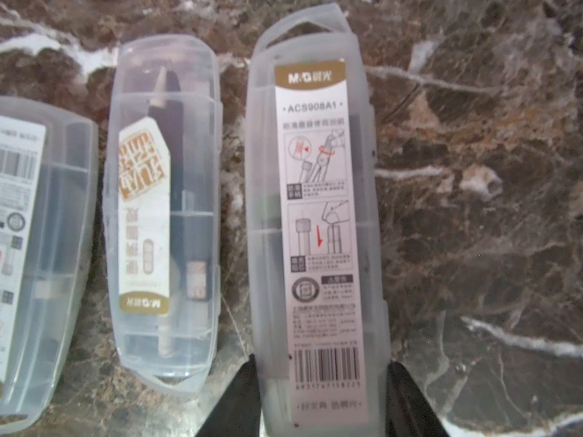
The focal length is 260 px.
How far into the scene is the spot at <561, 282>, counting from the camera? about 10 cm
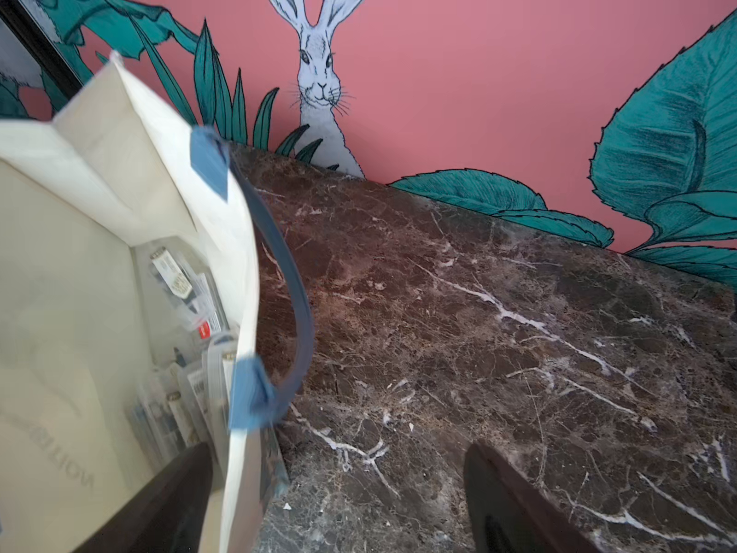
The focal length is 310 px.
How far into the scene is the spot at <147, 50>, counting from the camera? about 46 cm
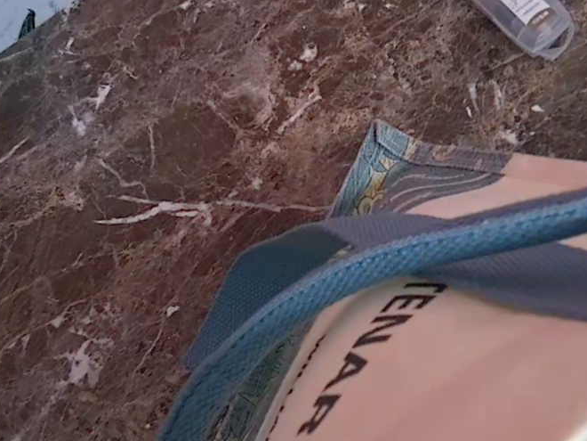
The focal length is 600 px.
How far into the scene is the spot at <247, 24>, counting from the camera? about 50 cm
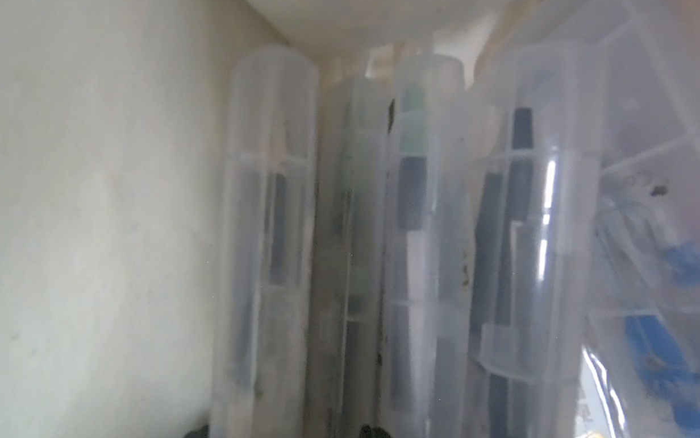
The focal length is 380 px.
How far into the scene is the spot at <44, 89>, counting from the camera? about 6 cm
